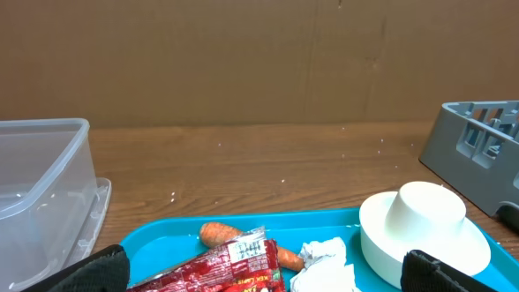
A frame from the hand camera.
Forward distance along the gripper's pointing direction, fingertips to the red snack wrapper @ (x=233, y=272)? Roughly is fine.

12 cm

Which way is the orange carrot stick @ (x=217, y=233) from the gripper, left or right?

left

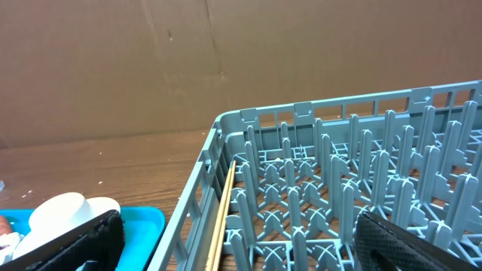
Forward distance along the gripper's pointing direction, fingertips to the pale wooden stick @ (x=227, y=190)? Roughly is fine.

22 cm

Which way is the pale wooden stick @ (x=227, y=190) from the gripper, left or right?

left

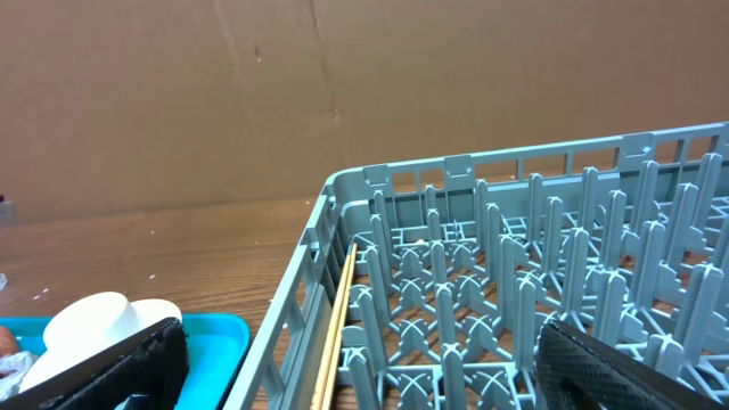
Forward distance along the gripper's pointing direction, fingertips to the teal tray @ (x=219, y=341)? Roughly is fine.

20 cm

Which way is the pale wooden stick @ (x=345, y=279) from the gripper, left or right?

left

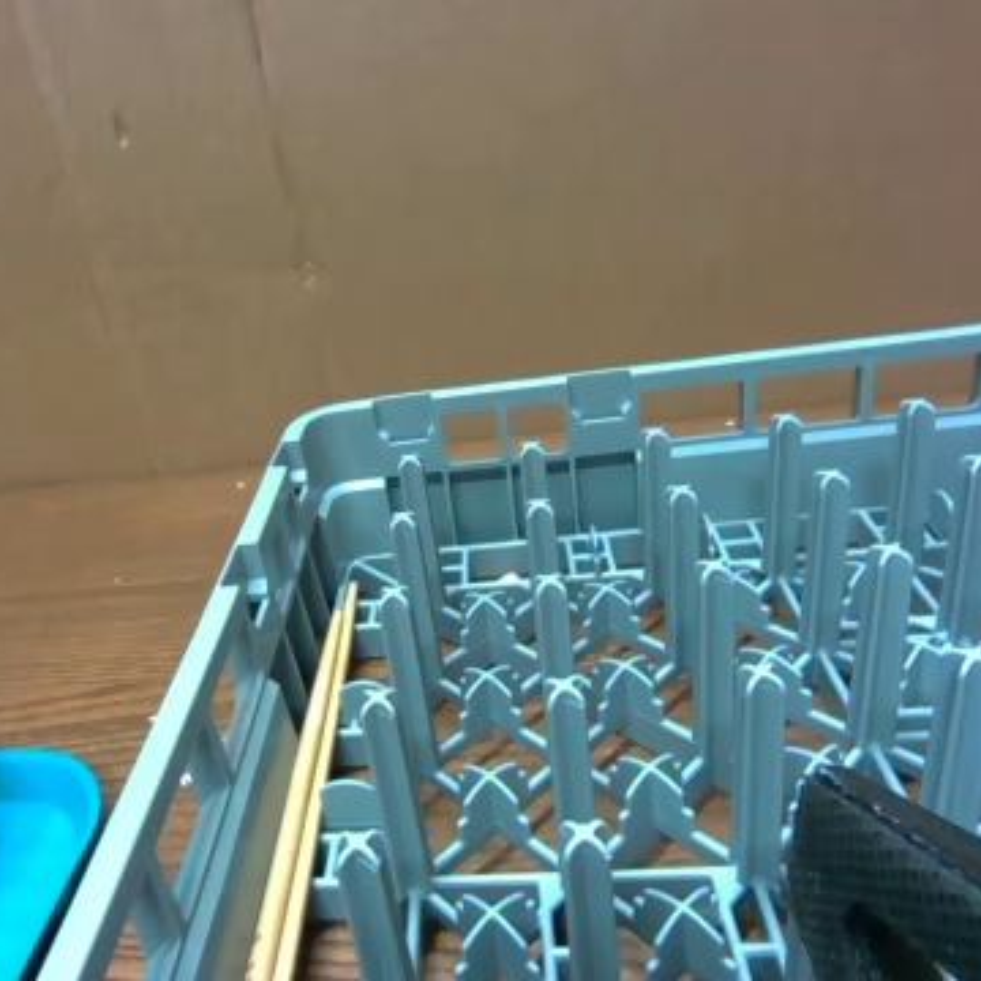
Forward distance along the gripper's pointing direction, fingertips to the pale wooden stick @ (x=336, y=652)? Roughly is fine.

24 cm

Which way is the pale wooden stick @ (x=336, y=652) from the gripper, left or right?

left

